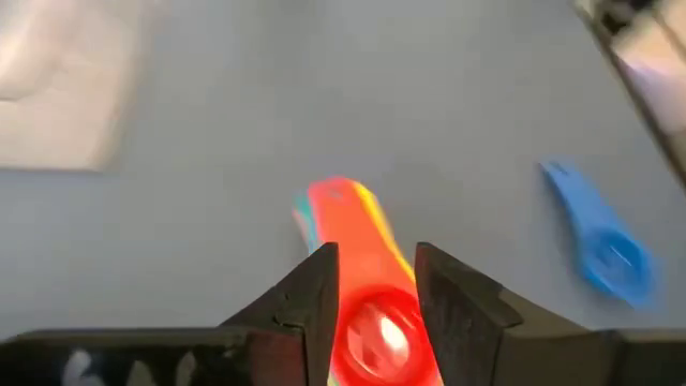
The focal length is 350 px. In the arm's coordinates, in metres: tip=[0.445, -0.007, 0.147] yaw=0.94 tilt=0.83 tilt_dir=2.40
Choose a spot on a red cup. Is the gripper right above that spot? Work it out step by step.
Red cup: pixel (369, 321)
Going straight down, the gripper lands at: (348, 304)
Error right in the picture ≈ 0.011 m
Error up in the picture ≈ -0.007 m
Picture right, in the arm's axes = (cos(yaw), sin(yaw)) = (cos(0.94), sin(0.94)) = (0.590, 0.808)
Picture up, in the arm's axes = (-sin(yaw), cos(yaw)) = (-0.808, 0.590)
Move = error right · picture right + error up · picture up = 0.011 · (0.590, 0.808) + (-0.007) · (-0.808, 0.590) = (0.012, 0.005) m
Target = tip + move = (0.445, -0.007) + (0.012, 0.005) = (0.457, -0.002) m
Distance to move = √(0.012² + 0.005²) = 0.013 m
Lined up (within 0.02 m)? 0.013 < 0.02, so yes
